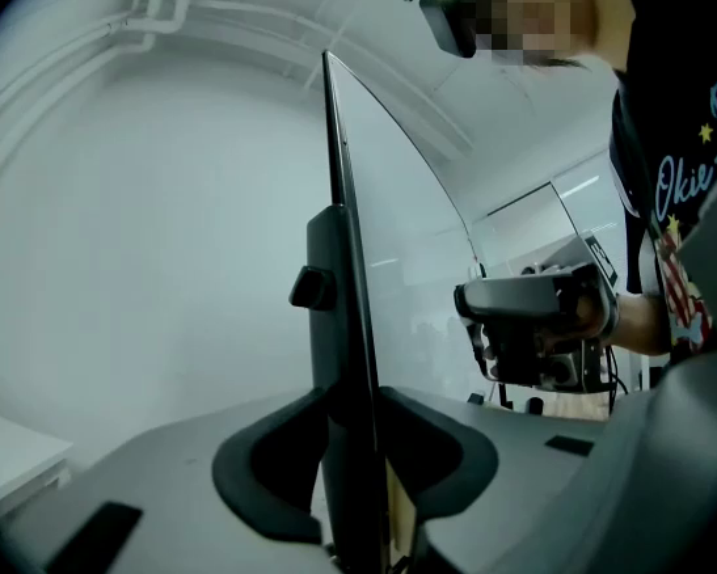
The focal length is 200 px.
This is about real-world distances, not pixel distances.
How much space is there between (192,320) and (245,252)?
0.318 meters

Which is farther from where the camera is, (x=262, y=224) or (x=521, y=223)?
(x=521, y=223)

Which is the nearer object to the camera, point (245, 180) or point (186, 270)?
point (186, 270)

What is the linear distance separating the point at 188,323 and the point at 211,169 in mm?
681

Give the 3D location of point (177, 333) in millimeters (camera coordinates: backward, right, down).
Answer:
(-486, -575, 148)

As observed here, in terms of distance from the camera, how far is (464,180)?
226.2cm

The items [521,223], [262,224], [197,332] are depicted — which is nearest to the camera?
[197,332]

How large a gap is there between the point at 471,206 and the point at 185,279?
2.801 m

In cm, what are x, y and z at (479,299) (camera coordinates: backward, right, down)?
(-15.6, 10.4, 1.0)

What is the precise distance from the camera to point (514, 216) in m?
1.866

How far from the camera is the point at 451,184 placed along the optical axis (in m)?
2.399

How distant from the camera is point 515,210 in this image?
1843mm

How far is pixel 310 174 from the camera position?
3.341 ft

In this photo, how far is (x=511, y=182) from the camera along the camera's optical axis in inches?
71.98

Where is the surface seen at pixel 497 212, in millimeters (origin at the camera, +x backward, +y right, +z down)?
(-2003, 1642, -877)

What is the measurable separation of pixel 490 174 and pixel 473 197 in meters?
0.356

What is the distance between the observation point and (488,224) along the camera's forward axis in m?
2.095

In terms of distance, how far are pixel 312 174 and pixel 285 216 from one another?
1.245 ft

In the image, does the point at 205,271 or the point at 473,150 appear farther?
the point at 473,150

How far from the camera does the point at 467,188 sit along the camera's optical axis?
2.245 meters

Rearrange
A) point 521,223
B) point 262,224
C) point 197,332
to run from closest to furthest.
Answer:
point 197,332, point 262,224, point 521,223

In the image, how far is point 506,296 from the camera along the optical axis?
0.141 metres

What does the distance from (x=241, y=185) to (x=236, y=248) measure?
329 millimetres
